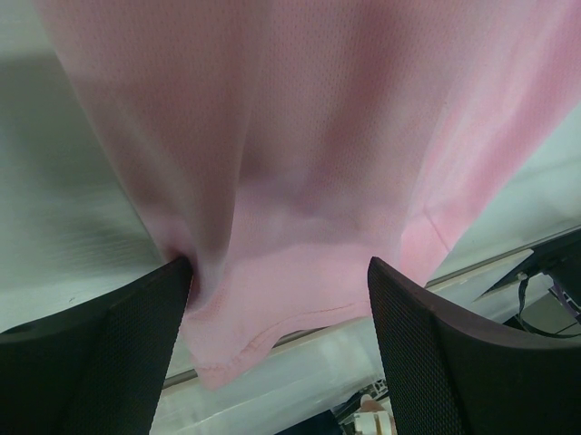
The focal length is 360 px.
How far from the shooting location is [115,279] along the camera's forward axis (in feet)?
0.458

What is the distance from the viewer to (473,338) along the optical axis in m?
0.065

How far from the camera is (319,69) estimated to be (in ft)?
0.323

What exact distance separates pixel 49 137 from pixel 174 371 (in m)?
0.196

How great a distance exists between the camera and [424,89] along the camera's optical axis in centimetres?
11.5

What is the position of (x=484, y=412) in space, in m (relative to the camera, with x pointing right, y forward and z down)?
(0.034, 0.061, 0.033)

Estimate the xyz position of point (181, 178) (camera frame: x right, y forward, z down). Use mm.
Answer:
(-32, 103, -12)

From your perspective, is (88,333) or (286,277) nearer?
(88,333)

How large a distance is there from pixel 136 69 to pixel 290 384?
15.38 inches

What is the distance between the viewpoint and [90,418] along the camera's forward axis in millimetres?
77

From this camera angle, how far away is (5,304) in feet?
0.413

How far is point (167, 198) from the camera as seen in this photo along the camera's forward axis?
0.109m

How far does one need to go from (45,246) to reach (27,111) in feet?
0.164

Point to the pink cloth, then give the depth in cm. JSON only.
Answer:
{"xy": [300, 226], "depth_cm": 15.3}

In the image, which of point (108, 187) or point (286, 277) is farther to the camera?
point (286, 277)

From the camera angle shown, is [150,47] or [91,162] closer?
[150,47]

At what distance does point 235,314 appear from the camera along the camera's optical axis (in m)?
0.176

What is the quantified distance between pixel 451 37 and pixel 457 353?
0.089 meters
